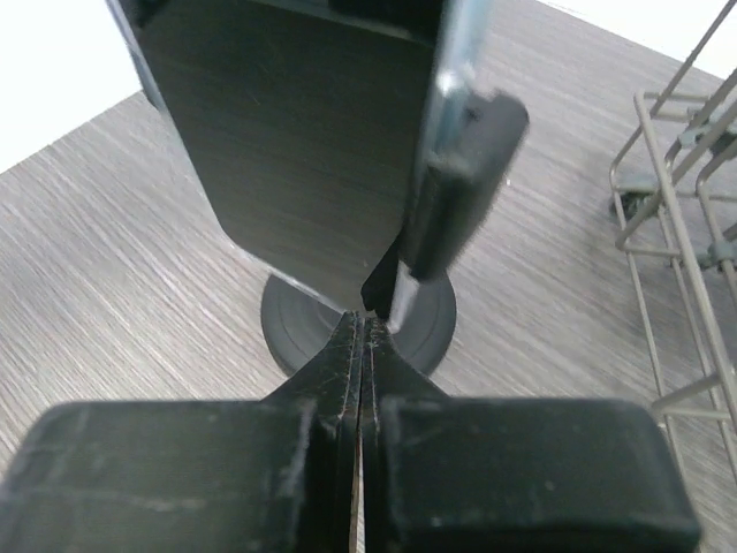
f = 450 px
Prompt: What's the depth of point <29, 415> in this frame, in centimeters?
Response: 23.4 cm.

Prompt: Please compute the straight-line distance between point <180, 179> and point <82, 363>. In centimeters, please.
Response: 13.8 cm.

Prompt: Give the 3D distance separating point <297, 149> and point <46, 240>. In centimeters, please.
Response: 27.3 cm.

